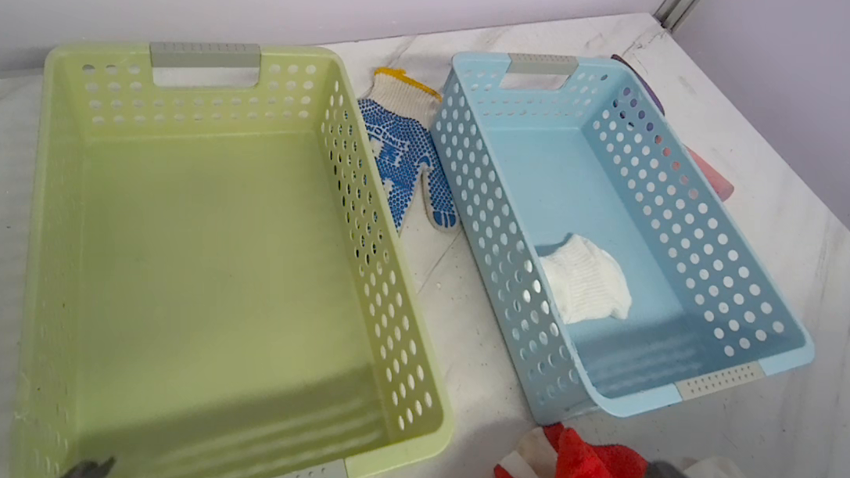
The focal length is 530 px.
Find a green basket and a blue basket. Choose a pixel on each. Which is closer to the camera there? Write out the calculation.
Green basket: at (227, 358), depth ≈ 35.3 cm
Blue basket: at (572, 159), depth ≈ 55.7 cm
Compare the depths: 35.3 < 55.7
Closer: green basket
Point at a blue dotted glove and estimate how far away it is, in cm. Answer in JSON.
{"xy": [399, 107], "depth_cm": 52.1}
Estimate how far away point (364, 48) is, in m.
0.57
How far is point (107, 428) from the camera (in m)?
0.31
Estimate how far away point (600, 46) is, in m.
0.70
